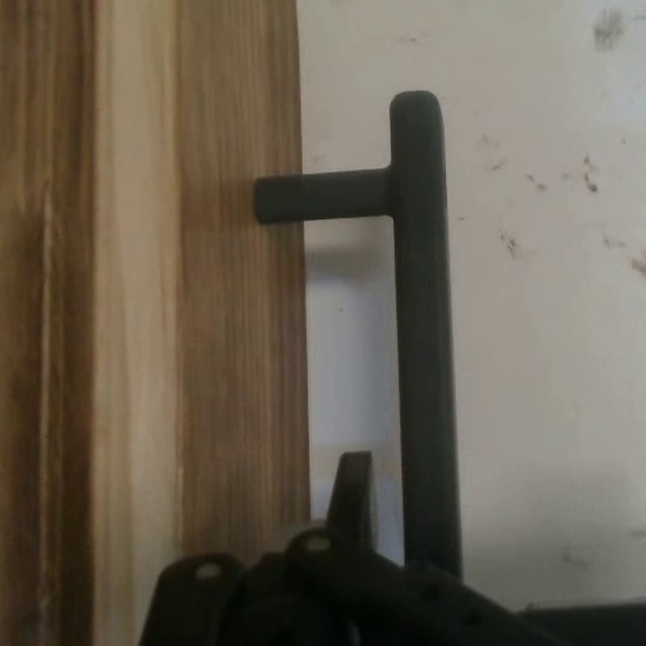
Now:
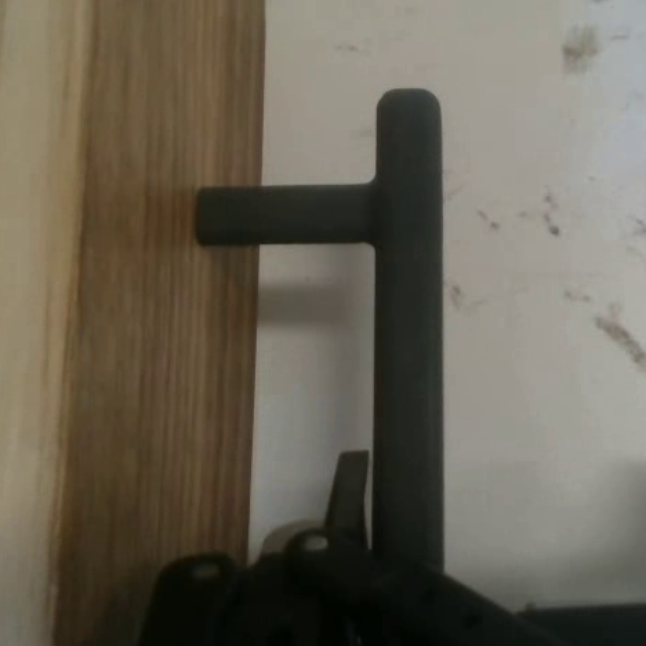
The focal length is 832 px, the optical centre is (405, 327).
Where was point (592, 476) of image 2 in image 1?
[633, 392]
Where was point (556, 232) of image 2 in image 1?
[595, 189]
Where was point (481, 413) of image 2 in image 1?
[536, 345]
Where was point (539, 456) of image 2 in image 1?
[587, 378]
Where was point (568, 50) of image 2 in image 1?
[598, 30]
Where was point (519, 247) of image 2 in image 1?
[563, 204]
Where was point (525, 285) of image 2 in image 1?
[569, 236]
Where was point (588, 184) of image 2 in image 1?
[620, 146]
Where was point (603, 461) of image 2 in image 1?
[642, 380]
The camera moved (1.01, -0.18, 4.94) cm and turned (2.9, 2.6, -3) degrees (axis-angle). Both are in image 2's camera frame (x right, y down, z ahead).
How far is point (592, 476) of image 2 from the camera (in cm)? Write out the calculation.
Same point in image 1: (633, 392)
Lens distortion: small
Corrected for the turn = (633, 392) rotated by (-2.9, -2.6, 3) degrees = (589, 444)
Parallax in y = 444 - 476 = -32 px
Pixels from centre = 444 - 327 = 117 px
Depth = (focal length * move down - pixels from centre * move ahead) / parallax = (832 * (-0.18) - 117 * 4.94) / (-32) = (-149.76 - 577.98) / (-32) = -727.74 / (-32) = 22.7 cm
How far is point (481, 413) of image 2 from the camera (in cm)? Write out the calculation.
Same point in image 1: (536, 345)
Lens distortion: small
Corrected for the turn = (536, 345) rotated by (-2.9, -2.6, 3) degrees = (496, 393)
Parallax in y = 393 - 413 = -20 px
Pixels from centre = 393 - 327 = 66 px
Depth = (focal length * move down - pixels from centre * move ahead) / parallax = (832 * (-0.18) - 66 * 4.94) / (-20) = (-149.76 - 326.04) / (-20) = -475.8 / (-20) = 23.8 cm
